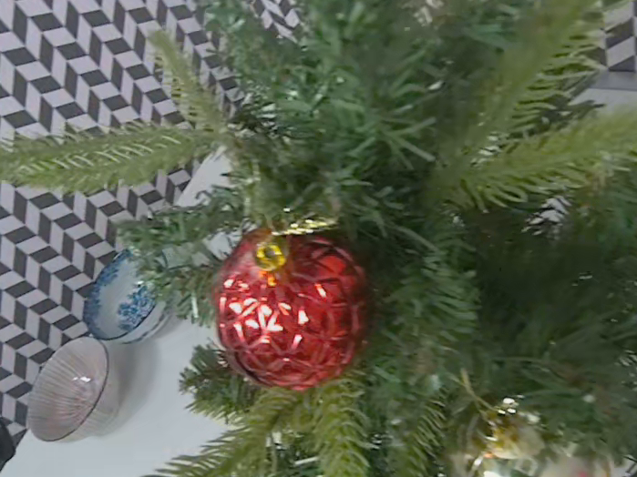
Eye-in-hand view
**Of the blue-patterned bowl at (120, 310) and the spot at pixel (214, 450), which sits deeper in the scene? Answer in a sentence.**
Comparing how far the blue-patterned bowl at (120, 310) and the spot at pixel (214, 450) are from the camera, the farther is the blue-patterned bowl at (120, 310).

**Would the ribbed bowl at (84, 391) be more than 80 centimetres from the camera in this shot? Answer yes or no.**
No.

**Is the spot at pixel (227, 212) or is the spot at pixel (298, 258) the farther one from the camera? Answer in a sentence.**
Ranking the spot at pixel (227, 212) and the spot at pixel (298, 258) by depth, the farther comes out as the spot at pixel (227, 212).

**How far from the camera would you say the spot at pixel (312, 458) is? Answer in a sentence.**
Along the camera's viewing axis, the spot at pixel (312, 458) is 22.5 centimetres out.

**What is the distance between the camera and the spot at pixel (249, 441)? Answer in a sentence.**
Measured from the camera, the spot at pixel (249, 441) is 21.8 centimetres away.

**What distance is the spot at pixel (211, 236) from the camera at? Answer in a sentence.**
Along the camera's viewing axis, the spot at pixel (211, 236) is 23.1 centimetres out.

**Looking at this photo, what's the depth of the spot at pixel (384, 104)? Answer in a sentence.**
From the lens, the spot at pixel (384, 104) is about 17.8 centimetres away.

